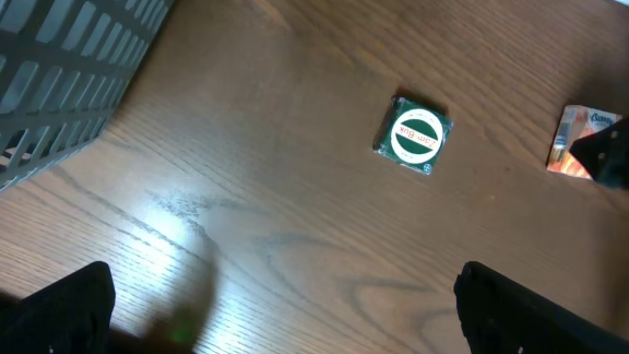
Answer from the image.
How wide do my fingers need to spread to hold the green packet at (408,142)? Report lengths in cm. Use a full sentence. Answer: Side to side, the width of the green packet at (408,142) is about 6 centimeters.
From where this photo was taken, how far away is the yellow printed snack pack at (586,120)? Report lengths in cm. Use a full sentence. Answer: The estimated depth of the yellow printed snack pack at (586,120) from the camera is 39 centimeters.
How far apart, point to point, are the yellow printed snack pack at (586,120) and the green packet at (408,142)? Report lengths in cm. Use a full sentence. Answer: The green packet at (408,142) lies at a distance from the yellow printed snack pack at (586,120) of about 21 centimeters.
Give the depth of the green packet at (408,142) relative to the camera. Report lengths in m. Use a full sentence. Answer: From where the picture was taken, the green packet at (408,142) is about 0.36 meters away.
